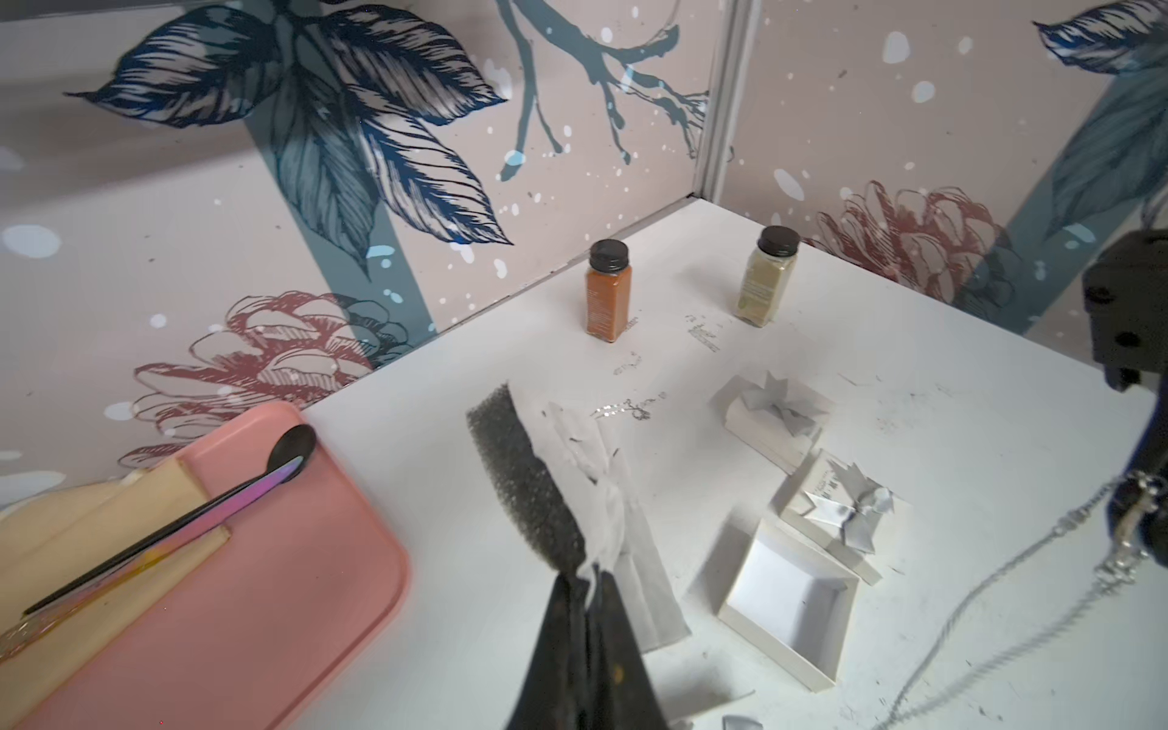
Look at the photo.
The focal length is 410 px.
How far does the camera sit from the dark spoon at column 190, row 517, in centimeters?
34.2
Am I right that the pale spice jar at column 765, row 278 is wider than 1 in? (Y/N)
Y
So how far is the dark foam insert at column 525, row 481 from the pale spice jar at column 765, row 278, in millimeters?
454
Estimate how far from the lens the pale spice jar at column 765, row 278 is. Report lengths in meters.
0.470
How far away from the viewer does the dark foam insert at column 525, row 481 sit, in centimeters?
9.0
